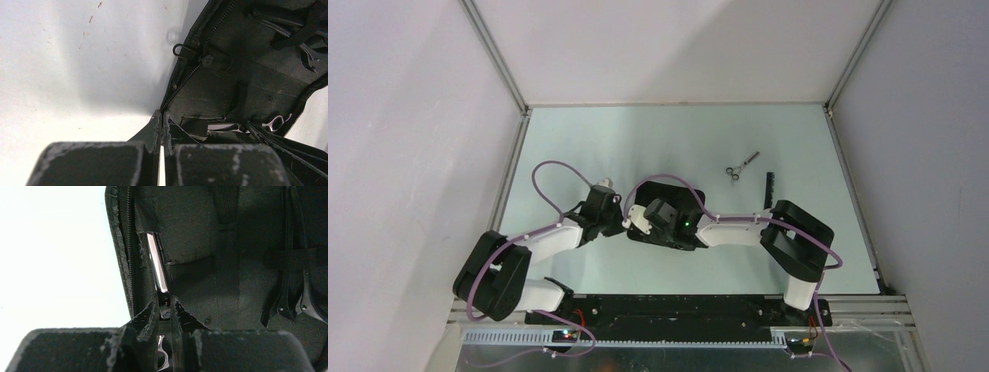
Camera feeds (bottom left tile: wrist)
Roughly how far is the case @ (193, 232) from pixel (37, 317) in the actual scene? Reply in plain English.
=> The estimated distance from pixel (37, 317) to the case @ (193, 232) is 14.8 centimeters.
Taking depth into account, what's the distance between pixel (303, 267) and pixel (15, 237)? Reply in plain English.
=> Taking depth into account, pixel (303, 267) and pixel (15, 237) are 21.8 centimeters apart.
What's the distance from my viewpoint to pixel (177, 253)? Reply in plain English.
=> The camera is separated from pixel (177, 253) by 14.3 centimeters.
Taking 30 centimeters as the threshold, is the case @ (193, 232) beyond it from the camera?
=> no
